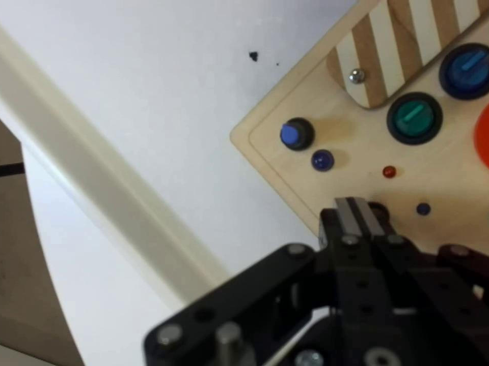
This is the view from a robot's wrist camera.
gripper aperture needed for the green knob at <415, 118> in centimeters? roughly 1.6 cm
